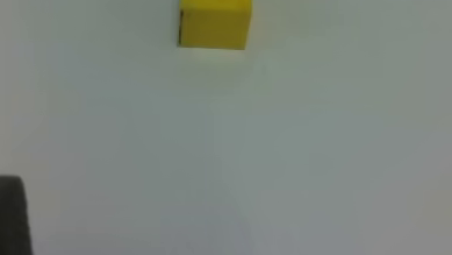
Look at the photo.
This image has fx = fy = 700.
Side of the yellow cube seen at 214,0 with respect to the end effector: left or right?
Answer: Left for the yellow cube seen at 214,0.
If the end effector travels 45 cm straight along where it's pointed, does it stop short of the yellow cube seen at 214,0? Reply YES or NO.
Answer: NO
